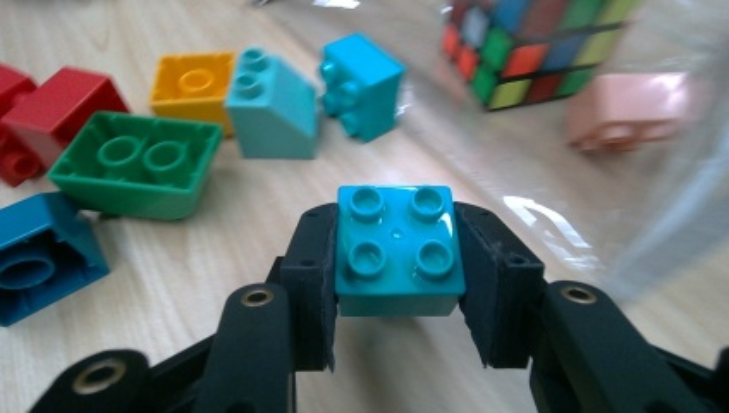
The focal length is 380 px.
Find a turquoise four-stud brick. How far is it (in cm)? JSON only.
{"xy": [396, 250], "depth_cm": 8.8}
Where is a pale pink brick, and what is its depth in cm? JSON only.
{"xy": [630, 107], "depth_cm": 14.3}
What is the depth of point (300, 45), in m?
0.206
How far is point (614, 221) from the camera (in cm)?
14.9
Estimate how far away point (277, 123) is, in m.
0.143
